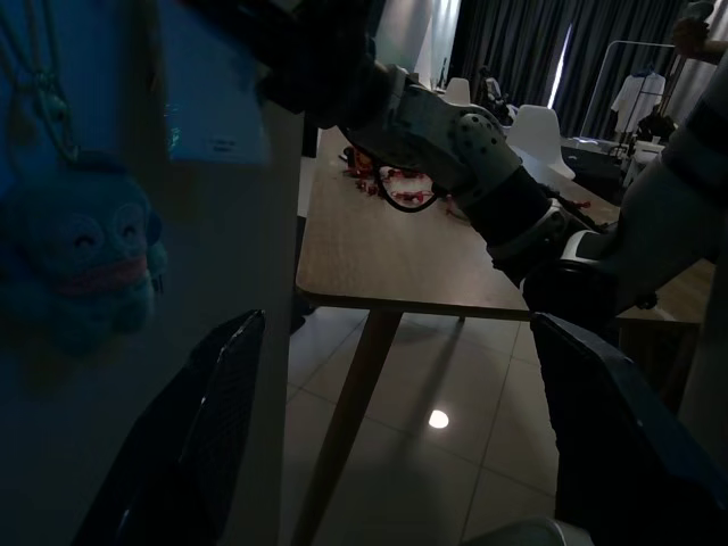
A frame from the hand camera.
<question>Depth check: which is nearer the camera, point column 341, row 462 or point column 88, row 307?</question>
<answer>point column 88, row 307</answer>
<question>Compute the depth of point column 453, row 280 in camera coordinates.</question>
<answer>60.5 cm</answer>
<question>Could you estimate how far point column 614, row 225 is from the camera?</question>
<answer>33.7 cm</answer>
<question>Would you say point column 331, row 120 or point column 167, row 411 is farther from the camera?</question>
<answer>point column 331, row 120</answer>
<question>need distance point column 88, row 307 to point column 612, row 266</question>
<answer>33.4 cm</answer>
